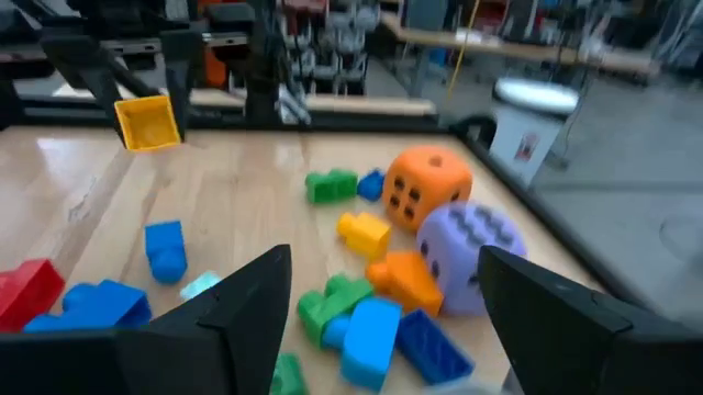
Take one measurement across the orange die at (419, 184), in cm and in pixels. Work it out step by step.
Physical size ~ 10.4 cm
Endpoints: (386, 205), (460, 160)
Size in pixels = sqrt((460 - 386)**2 + (205 - 160)**2) = 87 px
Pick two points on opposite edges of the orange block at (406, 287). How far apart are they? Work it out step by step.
Physical size ~ 5.8 cm
Endpoints: (387, 255), (419, 307)
Size in pixels = sqrt((419 - 387)**2 + (307 - 255)**2) = 61 px
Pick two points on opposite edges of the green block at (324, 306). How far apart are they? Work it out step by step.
Physical size ~ 5.5 cm
Endpoints: (305, 327), (351, 280)
Size in pixels = sqrt((351 - 305)**2 + (327 - 280)**2) = 66 px
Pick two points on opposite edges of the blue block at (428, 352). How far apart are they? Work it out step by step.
Physical size ~ 3.5 cm
Endpoints: (415, 366), (446, 336)
Size in pixels = sqrt((446 - 415)**2 + (366 - 336)**2) = 43 px
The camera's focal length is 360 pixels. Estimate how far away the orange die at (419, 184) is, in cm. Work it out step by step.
Distance = focal length * physical size / size in pixels = 360 * 10.4 / 87 = 43.0 cm
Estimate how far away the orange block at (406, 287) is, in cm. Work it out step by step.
Distance = focal length * physical size / size in pixels = 360 * 5.8 / 61 = 34.2 cm
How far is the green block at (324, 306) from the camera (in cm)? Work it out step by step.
Distance = focal length * physical size / size in pixels = 360 * 5.5 / 66 = 30.0 cm
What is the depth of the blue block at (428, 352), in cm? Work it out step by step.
Distance = focal length * physical size / size in pixels = 360 * 3.5 / 43 = 29.3 cm
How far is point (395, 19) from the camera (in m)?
2.276
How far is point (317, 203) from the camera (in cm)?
45.5
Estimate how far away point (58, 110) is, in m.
0.537
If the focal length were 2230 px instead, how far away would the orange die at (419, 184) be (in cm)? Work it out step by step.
Distance = focal length * physical size / size in pixels = 2230 * 10.4 / 87 = 266.6 cm
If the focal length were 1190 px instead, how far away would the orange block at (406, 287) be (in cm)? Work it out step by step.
Distance = focal length * physical size / size in pixels = 1190 * 5.8 / 61 = 113.1 cm
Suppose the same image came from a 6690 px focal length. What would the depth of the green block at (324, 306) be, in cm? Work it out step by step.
Distance = focal length * physical size / size in pixels = 6690 * 5.5 / 66 = 557.5 cm
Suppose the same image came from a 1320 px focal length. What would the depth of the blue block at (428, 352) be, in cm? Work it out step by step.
Distance = focal length * physical size / size in pixels = 1320 * 3.5 / 43 = 107.4 cm
